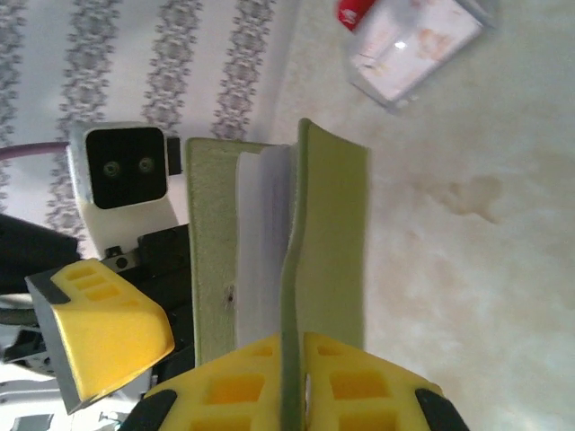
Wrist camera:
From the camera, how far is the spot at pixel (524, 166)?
Approx. 7.3 inches

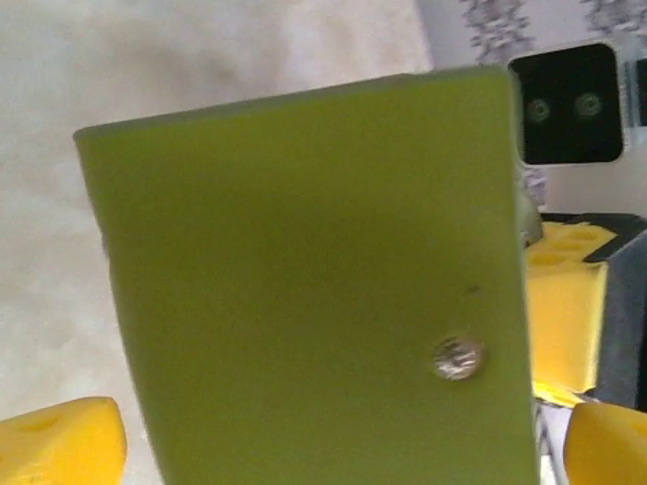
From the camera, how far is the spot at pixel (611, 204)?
Approx. 7.6 inches

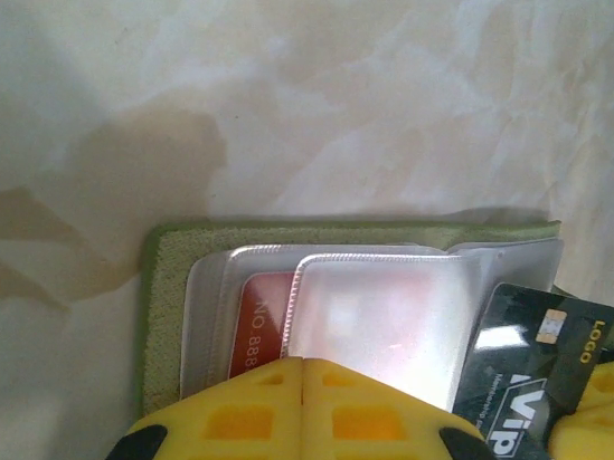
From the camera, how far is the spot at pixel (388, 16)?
Approx. 3.7 inches

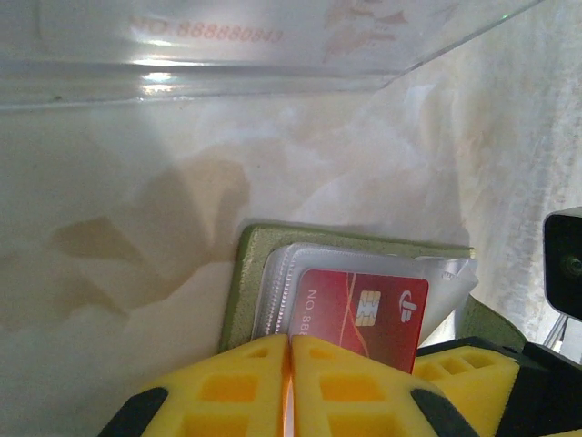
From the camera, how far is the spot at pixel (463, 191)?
Approx. 6.8 inches

